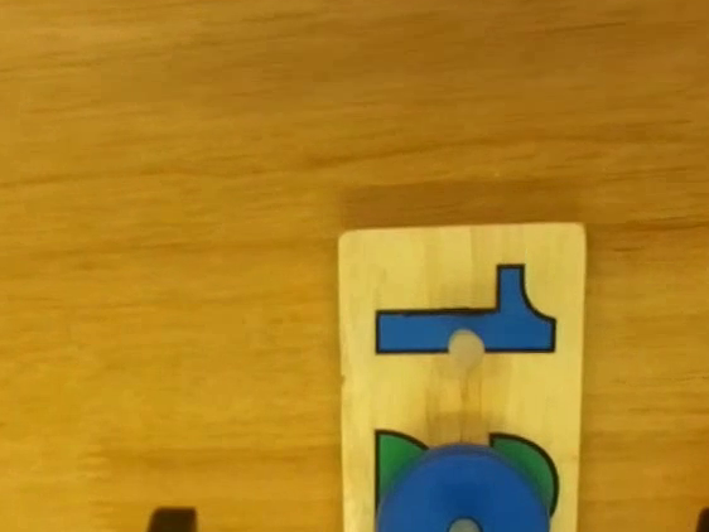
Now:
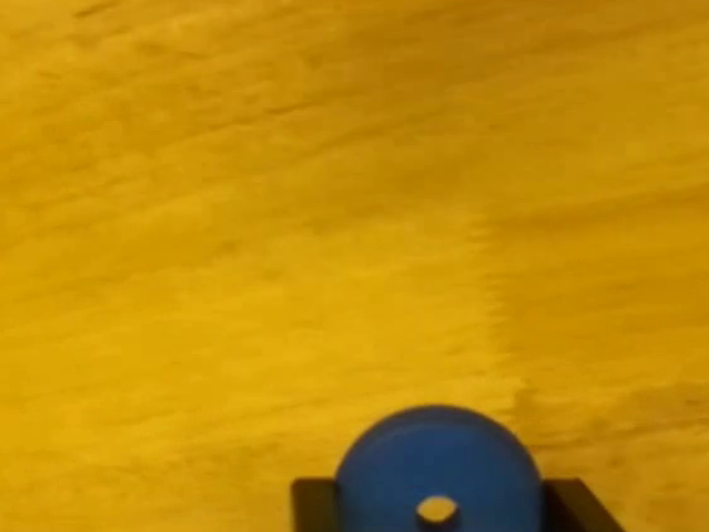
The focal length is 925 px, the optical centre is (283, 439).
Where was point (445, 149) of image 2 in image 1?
[64, 380]
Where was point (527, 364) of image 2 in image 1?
out of view
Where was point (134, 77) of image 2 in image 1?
out of view
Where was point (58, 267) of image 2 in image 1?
out of view
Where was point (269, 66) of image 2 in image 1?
out of view
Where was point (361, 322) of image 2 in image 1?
out of view
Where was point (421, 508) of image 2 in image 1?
out of view
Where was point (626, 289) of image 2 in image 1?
out of view
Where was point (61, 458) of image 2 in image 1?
out of view
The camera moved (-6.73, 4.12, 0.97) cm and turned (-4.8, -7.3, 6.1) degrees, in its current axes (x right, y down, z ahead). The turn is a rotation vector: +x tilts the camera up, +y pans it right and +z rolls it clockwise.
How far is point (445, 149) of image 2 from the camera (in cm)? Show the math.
In image 1: (64, 380)
Lens distortion: small
With the camera's turn undone = (64, 380) rotated by (4.8, 7.3, -6.1) degrees = (175, 321)
Disparity in x = 175 - 445 = -270 px
Pixels from centre = 175 - 283 = -108 px
Depth = (focal length * move right - pixels from centre * move ahead) / disparity = (925 * (-6.73) - (-108) * 0.97) / (-270) = (-6225.25 - (-104.76)) / (-270) = -6120.49 / (-270) = 22.7 cm
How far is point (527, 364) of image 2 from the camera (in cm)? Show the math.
In image 1: out of view, so can't triangulate
Estimated depth ≈ 24.0 cm
